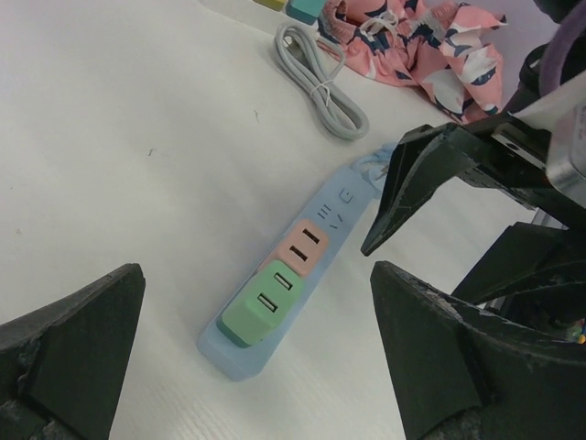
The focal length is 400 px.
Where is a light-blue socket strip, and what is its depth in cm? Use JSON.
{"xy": [338, 203], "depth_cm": 35.3}
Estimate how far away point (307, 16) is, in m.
0.517
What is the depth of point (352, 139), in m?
0.476
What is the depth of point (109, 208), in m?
0.294
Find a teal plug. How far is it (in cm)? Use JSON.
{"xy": [255, 313], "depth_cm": 21.3}
